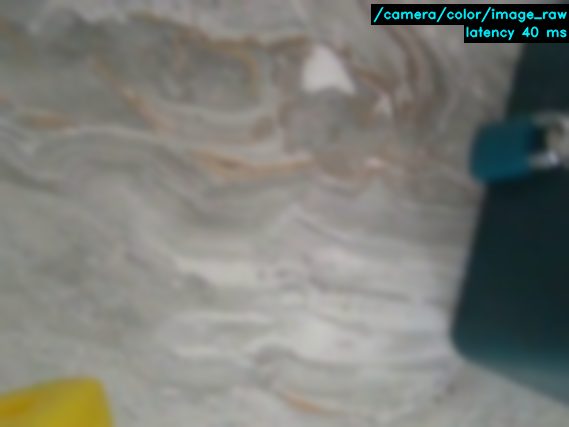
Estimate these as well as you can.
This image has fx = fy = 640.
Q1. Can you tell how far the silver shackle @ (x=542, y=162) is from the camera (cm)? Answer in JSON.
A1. {"answer_cm": 22.1}

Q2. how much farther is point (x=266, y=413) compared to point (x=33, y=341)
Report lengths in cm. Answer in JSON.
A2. {"answer_cm": 3.0}

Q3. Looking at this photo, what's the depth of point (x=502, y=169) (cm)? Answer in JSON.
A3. {"answer_cm": 23.9}

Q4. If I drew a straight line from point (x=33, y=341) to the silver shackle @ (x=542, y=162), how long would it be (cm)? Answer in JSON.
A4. {"answer_cm": 17.2}

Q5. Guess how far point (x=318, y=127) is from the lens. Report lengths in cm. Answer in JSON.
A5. {"answer_cm": 22.0}

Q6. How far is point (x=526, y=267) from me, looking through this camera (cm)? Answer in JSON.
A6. {"answer_cm": 21.9}

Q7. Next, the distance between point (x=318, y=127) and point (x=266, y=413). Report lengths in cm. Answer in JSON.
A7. {"answer_cm": 9.5}

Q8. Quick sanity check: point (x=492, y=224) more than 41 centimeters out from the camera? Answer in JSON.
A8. {"answer": false}

